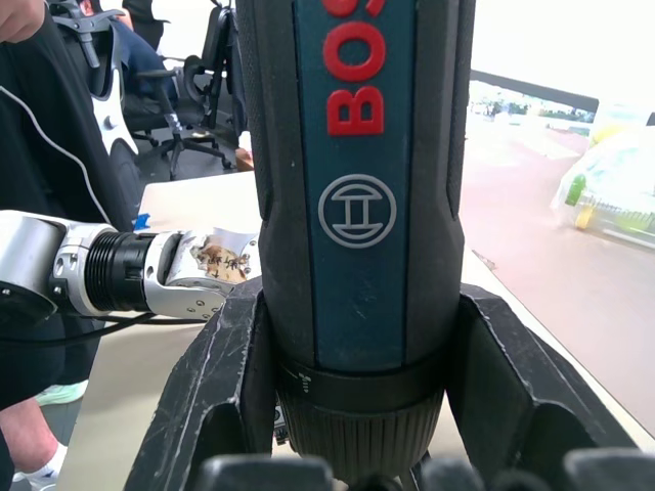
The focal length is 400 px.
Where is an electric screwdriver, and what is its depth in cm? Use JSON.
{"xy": [358, 84], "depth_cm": 5.7}
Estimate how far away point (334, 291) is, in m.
0.065
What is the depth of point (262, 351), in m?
0.070
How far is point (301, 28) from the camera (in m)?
0.056
